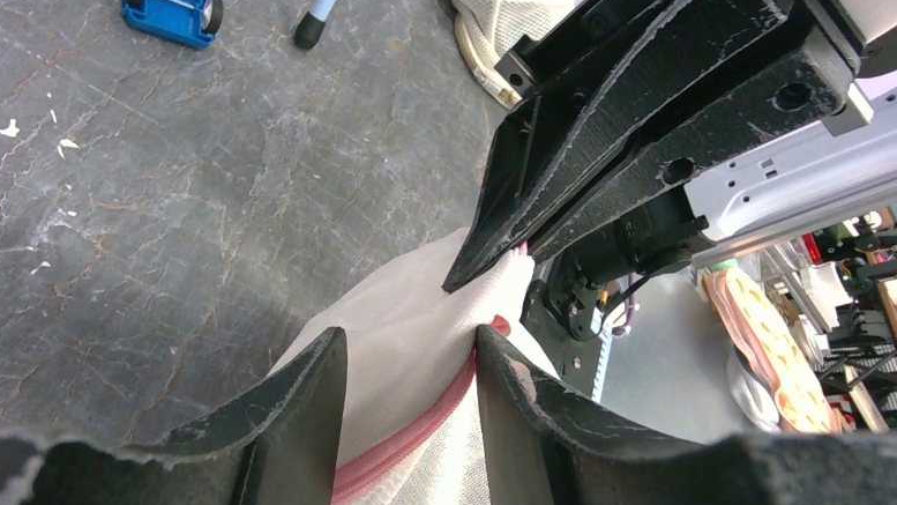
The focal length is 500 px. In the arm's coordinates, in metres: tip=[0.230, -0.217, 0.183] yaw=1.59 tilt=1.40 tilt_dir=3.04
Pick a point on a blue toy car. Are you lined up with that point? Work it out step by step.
Blue toy car: at (181, 17)
Where the gripper would land if lowered straight down: (408, 335)
Error right in the image ≈ -0.079 m
Error up in the image ≈ 0.255 m
Image right, in the arm's axes = (cos(yaw), sin(yaw)) = (cos(1.59), sin(1.59)) = (-0.019, 1.000)
Image up, in the arm's axes = (-sin(yaw), cos(yaw)) = (-1.000, -0.019)
Move = error right × image right + error up × image up = -0.079 × (-0.019, 1.000) + 0.255 × (-1.000, -0.019) = (-0.253, -0.084) m
Target = tip + move = (0.230, -0.217) + (-0.253, -0.084) = (-0.023, -0.301) m
Length of the move = √((-0.253)² + (-0.084)²) = 0.267 m
Lined up (within 0.02 m)? 0.267 ≥ 0.02, so no
